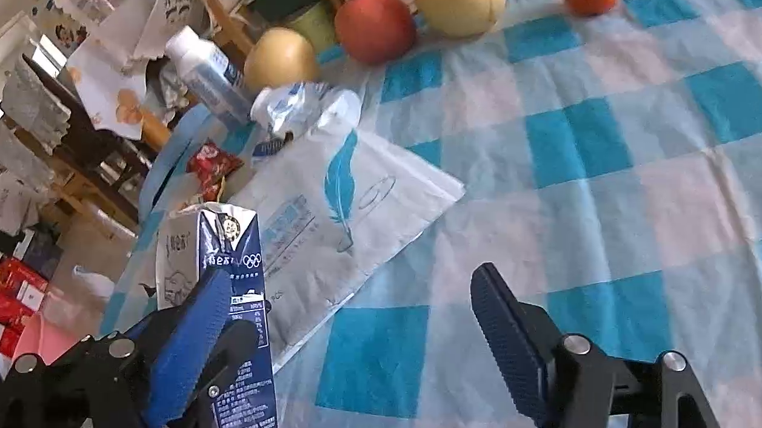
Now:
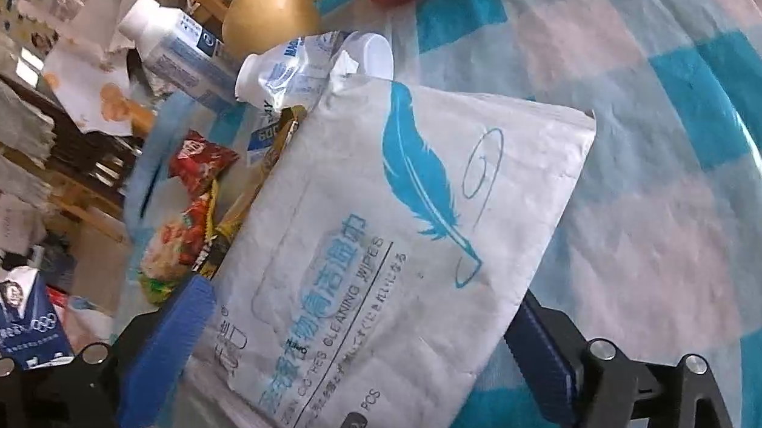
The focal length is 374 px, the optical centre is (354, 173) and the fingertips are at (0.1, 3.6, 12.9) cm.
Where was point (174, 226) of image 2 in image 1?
[190, 202]
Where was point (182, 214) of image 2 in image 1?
[196, 196]
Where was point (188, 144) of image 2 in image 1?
[206, 149]
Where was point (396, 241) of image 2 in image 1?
[317, 216]
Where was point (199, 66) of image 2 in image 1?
[222, 90]
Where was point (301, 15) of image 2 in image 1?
[305, 65]
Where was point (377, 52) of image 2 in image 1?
[349, 103]
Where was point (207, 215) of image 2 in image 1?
[217, 196]
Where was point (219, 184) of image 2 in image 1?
[227, 180]
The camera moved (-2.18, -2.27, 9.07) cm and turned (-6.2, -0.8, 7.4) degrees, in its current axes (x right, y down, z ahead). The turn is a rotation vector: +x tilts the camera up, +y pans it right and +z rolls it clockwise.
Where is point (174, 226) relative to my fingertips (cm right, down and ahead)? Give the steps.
In image 1: (190, 202)
Lens distortion: noticeable, but triangulation still works here
Without the rotation = (190, 202) rotated by (6.2, 0.8, -7.4) degrees = (199, 182)
Disparity in y = 182 - 226 = -44 px
Pixels from centre = 182 - 173 = 9 px
Depth = (focal length * move down - pixels from centre * move ahead) / disparity = (374 * (-2.27) - 9 * 9.07) / (-44) = (-848.98 - 81.63) / (-44) = -930.61 / (-44) = 21.2 cm
Right of the camera ~ -11.2 cm
Down from the camera ~ 3.3 cm
From the fingertips = (right, down, depth) - fingertips = (-11.2, 3.3, 21.2) - (0.1, 3.6, 12.9) = (-11.3, -0.3, 8.3) cm
Between the fingers? no
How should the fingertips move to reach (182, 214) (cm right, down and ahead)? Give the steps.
In image 1: (196, 196)
Lens distortion: small
Without the rotation = (196, 196) rotated by (6.2, 0.8, -7.4) degrees = (204, 175)
Disparity in y = 175 - 214 = -39 px
Pixels from centre = 175 - 173 = 2 px
Depth = (focal length * move down - pixels from centre * move ahead) / disparity = (374 * (-2.27) - 2 * 9.07) / (-39) = (-848.98 - 18.14) / (-39) = -867.12 / (-39) = 22.2 cm
Right of the camera ~ -11.1 cm
Down from the camera ~ 2.7 cm
From the fingertips = (right, down, depth) - fingertips = (-11.1, 2.7, 22.2) - (0.1, 3.6, 12.9) = (-11.2, -0.9, 9.3) cm
Between the fingers? no
